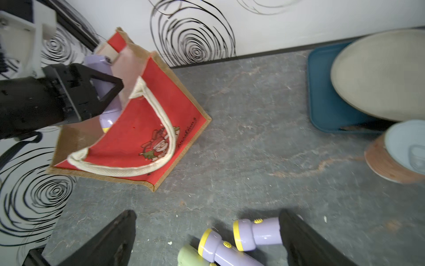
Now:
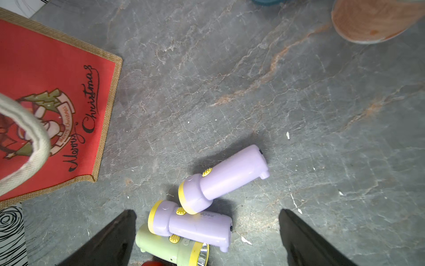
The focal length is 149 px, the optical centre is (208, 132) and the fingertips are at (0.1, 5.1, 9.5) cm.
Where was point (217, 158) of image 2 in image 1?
[264, 214]
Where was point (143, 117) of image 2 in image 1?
[213, 161]
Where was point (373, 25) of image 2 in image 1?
[391, 172]
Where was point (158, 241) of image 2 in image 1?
[199, 263]
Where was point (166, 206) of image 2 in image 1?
[216, 235]
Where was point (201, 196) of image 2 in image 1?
[252, 239]
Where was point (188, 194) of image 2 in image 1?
[242, 233]
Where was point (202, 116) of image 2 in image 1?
[260, 179]
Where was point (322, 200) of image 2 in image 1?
out of view
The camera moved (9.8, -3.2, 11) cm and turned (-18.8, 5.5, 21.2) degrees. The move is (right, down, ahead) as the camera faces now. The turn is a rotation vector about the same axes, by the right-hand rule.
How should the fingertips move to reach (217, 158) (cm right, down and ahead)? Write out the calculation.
Match in image 1: (264, 214)
Lens distortion: small
With the camera's turn undone = (264, 214) rotated by (18.8, -5.5, -21.2) degrees = (258, 138)
Disparity in x = 258 − 217 = 41 px
Pixels from centre = 258 − 208 = 50 px
Depth = (focal length × move right − pixels from centre × move ahead) / disparity = (149 × 9.8 − 50 × 11) / 41 = (1460.2 − 550) / 41 = 910.2 / 41 = 22.2 cm
Right of the camera ≈ 1.4 cm
Down from the camera ≈ 3.6 cm
From the fingertips = (right, down, depth) − fingertips = (1.4, 3.6, 22.2) − (0.1, 5.1, 9.5) = (1.3, -1.5, 12.7) cm
Between the fingers? no
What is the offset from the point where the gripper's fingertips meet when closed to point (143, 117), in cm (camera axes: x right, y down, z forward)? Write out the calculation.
Match in image 1: (213, 161)
Lens distortion: small
With the camera's turn undone = (213, 161) rotated by (18.8, -5.5, -21.2) degrees = (200, 112)
Disparity in x = 200 − 143 = 57 px
Pixels from centre = 200 − 208 = -8 px
Depth = (focal length × move right − pixels from centre × move ahead) / disparity = (149 × 9.8 − (-8) × 11) / 57 = (1460.2 − (-88)) / 57 = 1548.2 / 57 = 27.2 cm
Right of the camera ≈ -11.8 cm
Down from the camera ≈ -2.5 cm
From the fingertips = (right, down, depth) − fingertips = (-11.8, -2.5, 27.2) − (0.1, 5.1, 9.5) = (-11.9, -7.6, 17.7) cm
Between the fingers? no
